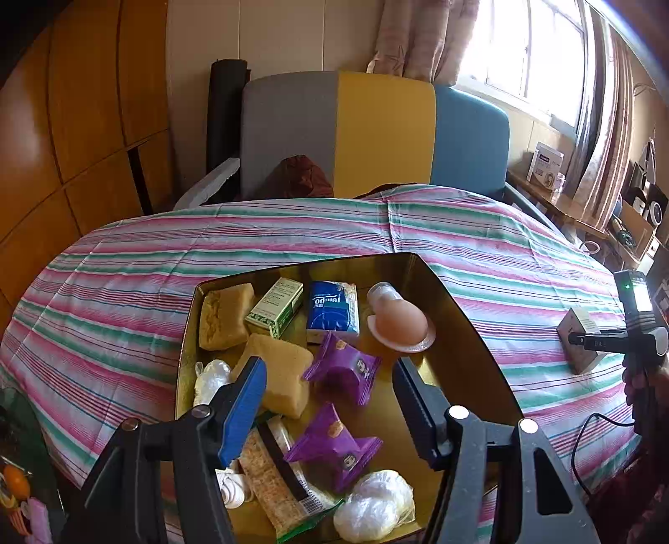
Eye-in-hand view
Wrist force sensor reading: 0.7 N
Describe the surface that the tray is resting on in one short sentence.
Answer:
The tray rests on a surface covered with a multicoloured striped cloth.
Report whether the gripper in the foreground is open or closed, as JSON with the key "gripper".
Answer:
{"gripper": "open"}
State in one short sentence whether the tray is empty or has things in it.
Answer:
The tray has many items in it.
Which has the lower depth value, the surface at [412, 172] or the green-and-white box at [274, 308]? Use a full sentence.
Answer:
Of the surface at [412, 172] and the green-and-white box at [274, 308], the one in front from the camera's view is the green-and-white box at [274, 308].
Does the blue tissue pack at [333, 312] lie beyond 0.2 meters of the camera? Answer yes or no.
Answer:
Yes.
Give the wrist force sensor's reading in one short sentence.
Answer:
The wrist force sensor reads 0.7 N.
